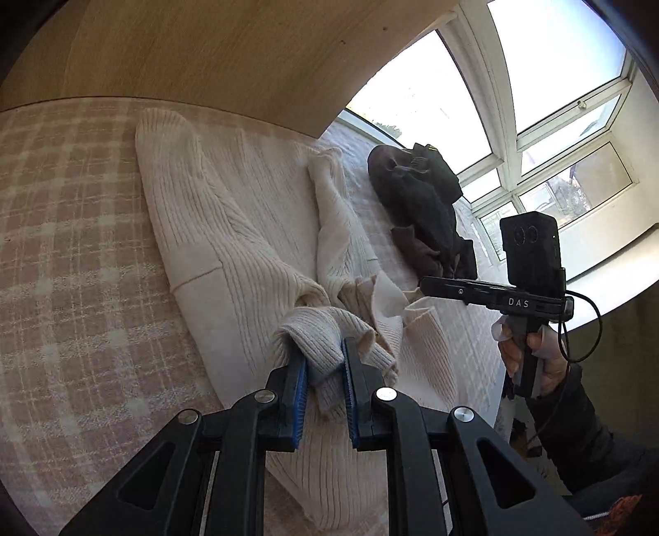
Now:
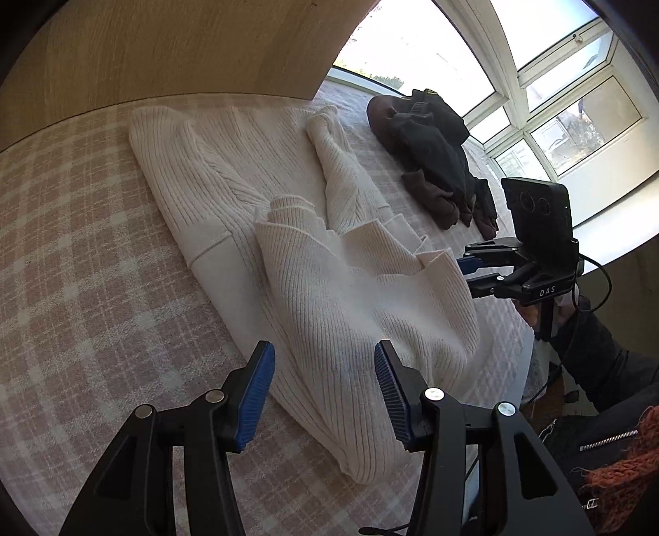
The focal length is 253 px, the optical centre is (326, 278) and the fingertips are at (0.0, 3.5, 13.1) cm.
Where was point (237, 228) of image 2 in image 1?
[228, 260]
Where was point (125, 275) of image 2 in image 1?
[103, 284]
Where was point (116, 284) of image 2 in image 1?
[93, 291]
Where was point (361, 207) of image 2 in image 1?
[351, 257]
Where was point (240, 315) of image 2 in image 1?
[219, 352]
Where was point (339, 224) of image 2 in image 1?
[327, 272]
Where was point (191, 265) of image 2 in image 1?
[175, 289]
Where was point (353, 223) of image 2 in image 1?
[341, 273]
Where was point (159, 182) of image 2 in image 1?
[156, 193]
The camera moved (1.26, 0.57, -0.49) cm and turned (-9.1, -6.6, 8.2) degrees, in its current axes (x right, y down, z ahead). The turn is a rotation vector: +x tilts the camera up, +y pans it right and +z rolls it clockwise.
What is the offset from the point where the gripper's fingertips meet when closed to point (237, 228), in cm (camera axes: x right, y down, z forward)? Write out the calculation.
Match in image 1: (228, 260)
Lens distortion: too large to triangulate
Depth ≈ 15.4 cm
Right of the camera ≈ -5.8 cm
Down from the camera ≈ -3.2 cm
Offset = (right, down, depth) - fingertips = (-5.8, -3.2, 15.4) - (0.0, 3.5, 13.1) = (-5.8, -6.7, 2.3) cm
Is that point where the fingertips would close? no
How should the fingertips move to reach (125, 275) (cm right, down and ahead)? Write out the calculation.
Match in image 1: (103, 284)
Lens distortion: too large to triangulate
Depth ≈ 12.6 cm
Right of the camera ≈ -13.1 cm
Down from the camera ≈ -0.2 cm
Offset = (right, down, depth) - fingertips = (-13.1, -0.2, 12.6) - (0.0, 3.5, 13.1) = (-13.1, -3.7, -0.5) cm
Is that point where the fingertips would close? no
